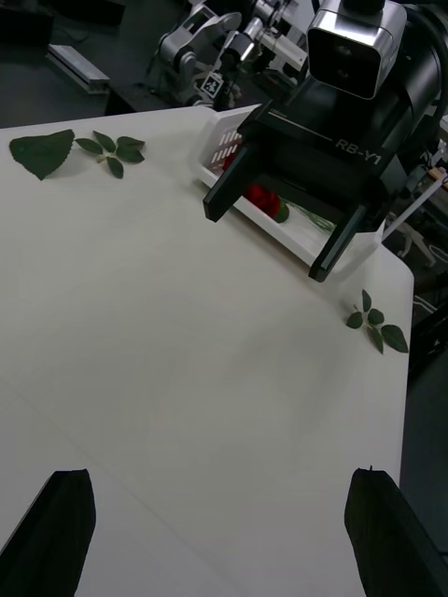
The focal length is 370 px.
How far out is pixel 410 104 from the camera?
264 millimetres

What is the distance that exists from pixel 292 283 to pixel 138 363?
1.113 feet

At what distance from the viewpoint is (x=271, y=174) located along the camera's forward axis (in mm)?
287

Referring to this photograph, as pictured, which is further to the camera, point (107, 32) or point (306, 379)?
point (107, 32)

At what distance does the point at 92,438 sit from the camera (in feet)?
1.043

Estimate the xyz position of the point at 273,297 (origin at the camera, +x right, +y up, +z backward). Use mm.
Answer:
(80, 3, -581)

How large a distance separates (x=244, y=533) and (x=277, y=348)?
0.783 feet

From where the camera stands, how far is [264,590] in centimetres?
30.7

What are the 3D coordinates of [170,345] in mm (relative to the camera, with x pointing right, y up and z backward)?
(-60, -54, -423)

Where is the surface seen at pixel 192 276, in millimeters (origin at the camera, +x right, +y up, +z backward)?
(-42, 31, -519)

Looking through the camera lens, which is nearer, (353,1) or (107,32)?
(353,1)

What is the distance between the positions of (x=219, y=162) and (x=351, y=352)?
45.5cm

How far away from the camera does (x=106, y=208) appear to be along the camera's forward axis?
0.524 m

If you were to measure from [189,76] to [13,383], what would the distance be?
212.9cm

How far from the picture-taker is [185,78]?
6.544 feet

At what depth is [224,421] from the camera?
0.394 meters

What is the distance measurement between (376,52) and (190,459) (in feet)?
1.144

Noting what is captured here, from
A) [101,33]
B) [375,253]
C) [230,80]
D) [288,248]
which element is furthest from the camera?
[101,33]

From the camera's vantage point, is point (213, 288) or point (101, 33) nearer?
point (213, 288)

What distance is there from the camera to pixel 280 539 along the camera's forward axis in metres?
0.341

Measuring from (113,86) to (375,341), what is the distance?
2.312 meters

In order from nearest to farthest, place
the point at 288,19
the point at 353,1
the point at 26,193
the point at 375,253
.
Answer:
the point at 353,1 < the point at 26,193 < the point at 375,253 < the point at 288,19

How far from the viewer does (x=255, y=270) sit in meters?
0.605
